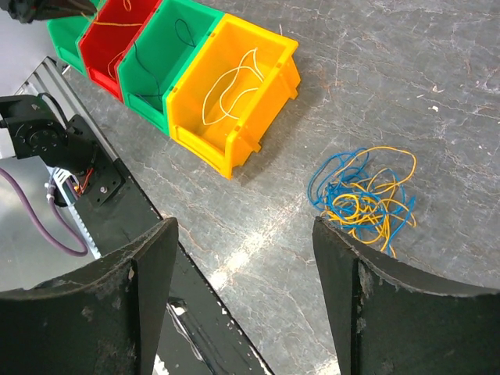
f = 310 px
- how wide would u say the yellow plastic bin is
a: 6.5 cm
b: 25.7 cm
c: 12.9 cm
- c: 12.9 cm
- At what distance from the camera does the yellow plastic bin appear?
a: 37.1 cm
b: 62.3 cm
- a: 37.1 cm
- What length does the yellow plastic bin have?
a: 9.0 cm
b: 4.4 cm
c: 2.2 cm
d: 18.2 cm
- d: 18.2 cm
